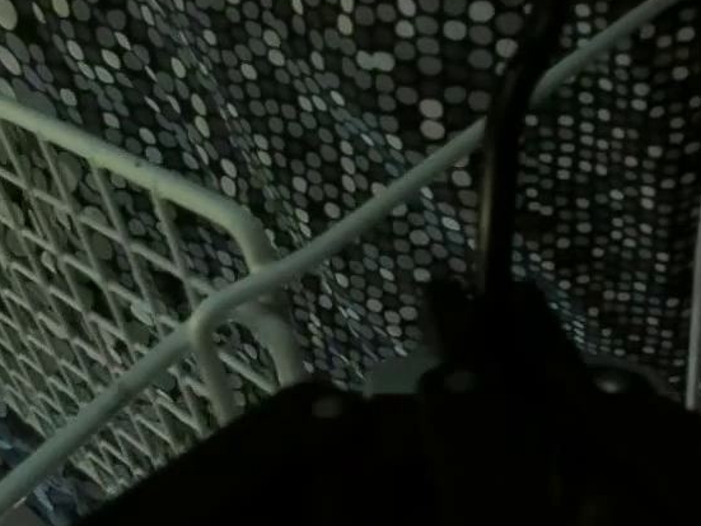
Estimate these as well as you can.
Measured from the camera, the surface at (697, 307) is 0.384 m away.
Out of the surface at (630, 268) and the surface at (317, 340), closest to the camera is the surface at (630, 268).
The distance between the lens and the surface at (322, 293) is 0.507 m.
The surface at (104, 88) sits 0.554 m from the camera.
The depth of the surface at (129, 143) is 0.581 m.
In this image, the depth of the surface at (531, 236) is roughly 0.390 m.
